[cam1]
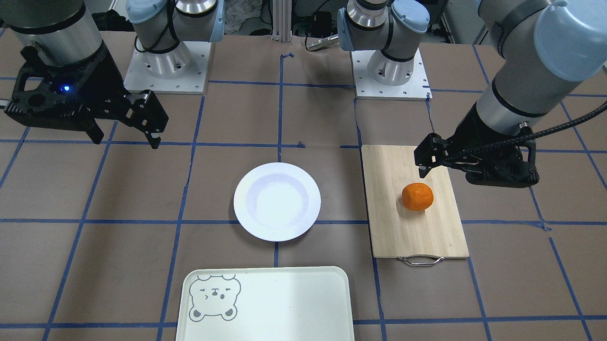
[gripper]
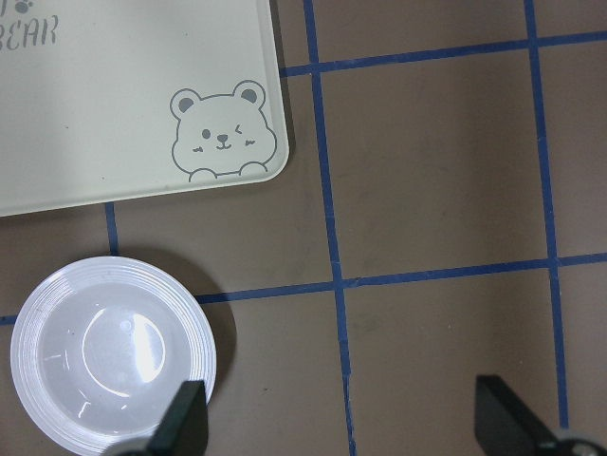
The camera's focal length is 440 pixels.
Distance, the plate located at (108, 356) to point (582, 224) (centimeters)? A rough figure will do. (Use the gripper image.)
55 cm
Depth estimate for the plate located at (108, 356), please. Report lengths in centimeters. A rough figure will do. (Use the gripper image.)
50 cm
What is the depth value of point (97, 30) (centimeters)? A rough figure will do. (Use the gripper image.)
48 cm
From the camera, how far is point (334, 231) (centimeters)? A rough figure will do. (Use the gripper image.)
49 cm
